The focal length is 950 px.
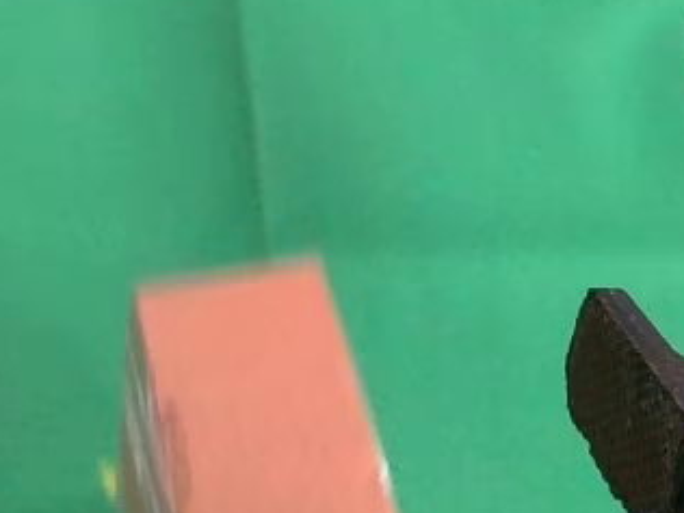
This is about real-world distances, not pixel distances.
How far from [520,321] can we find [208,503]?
365 millimetres

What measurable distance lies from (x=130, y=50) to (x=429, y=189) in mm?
208

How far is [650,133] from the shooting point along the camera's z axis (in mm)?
633

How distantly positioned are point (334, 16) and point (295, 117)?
0.087 metres

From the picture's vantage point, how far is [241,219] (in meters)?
0.553

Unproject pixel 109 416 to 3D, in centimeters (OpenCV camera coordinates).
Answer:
(-12.4, 8.5, 48.7)

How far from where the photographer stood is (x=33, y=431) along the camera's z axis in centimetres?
47.7

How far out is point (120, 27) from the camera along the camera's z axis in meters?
0.599

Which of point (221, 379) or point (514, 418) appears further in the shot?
point (514, 418)

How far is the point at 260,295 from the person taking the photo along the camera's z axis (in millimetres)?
242

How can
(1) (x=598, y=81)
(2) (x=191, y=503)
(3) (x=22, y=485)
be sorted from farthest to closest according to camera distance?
(1) (x=598, y=81), (3) (x=22, y=485), (2) (x=191, y=503)

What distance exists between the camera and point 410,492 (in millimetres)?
500

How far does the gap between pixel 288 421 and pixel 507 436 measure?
31.8cm

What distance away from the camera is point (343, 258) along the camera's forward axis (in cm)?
55.4

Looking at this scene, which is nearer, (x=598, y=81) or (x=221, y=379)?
(x=221, y=379)

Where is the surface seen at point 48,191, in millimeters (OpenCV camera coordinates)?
(-174, -38, 540)

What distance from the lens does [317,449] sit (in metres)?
0.225

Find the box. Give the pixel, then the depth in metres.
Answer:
(258,464), 0.221 metres
